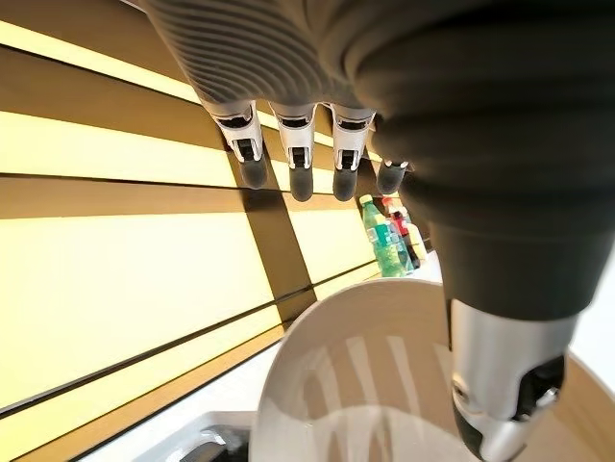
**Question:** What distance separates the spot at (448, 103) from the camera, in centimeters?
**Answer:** approx. 4.9 cm

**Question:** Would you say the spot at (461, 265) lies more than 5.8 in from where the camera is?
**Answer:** no

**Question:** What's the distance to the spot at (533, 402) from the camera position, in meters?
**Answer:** approx. 0.077 m

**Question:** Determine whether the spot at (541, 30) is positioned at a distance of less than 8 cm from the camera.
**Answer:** yes

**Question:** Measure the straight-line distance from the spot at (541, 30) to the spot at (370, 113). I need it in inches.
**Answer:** approx. 3.3 in

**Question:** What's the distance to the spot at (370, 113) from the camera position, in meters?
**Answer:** approx. 0.122 m

